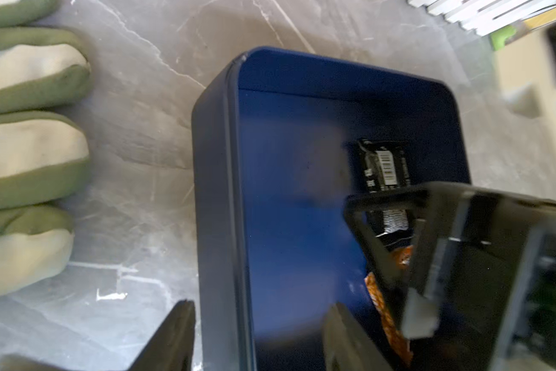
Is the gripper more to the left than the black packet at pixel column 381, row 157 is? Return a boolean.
True
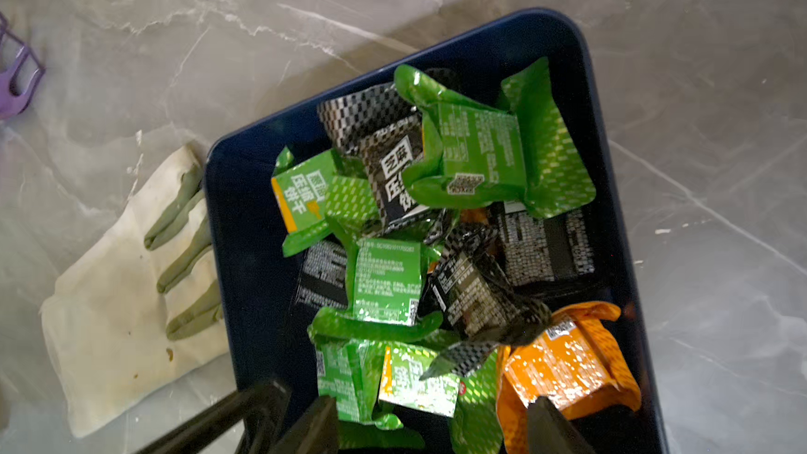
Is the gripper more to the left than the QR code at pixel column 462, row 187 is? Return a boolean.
True
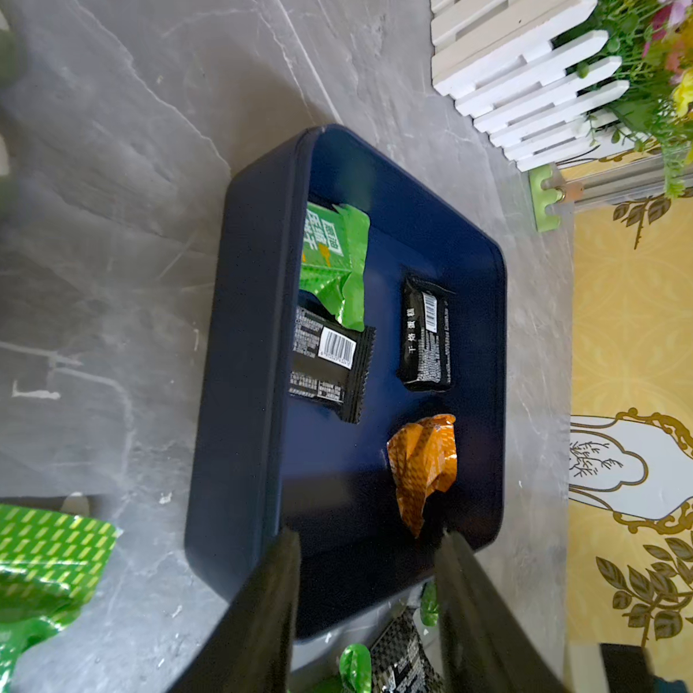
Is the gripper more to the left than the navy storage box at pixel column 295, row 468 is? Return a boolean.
False
